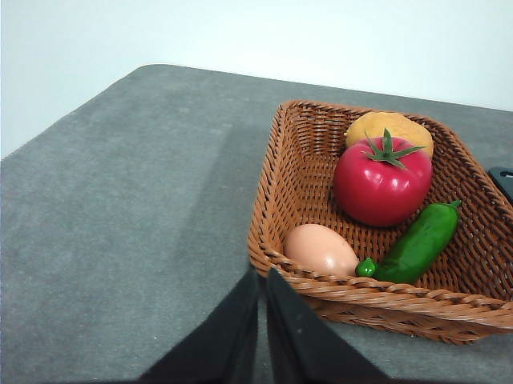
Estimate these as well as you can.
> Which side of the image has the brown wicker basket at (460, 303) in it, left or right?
right
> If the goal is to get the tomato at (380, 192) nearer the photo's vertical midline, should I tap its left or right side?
right
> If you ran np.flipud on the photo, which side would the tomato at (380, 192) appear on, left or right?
right
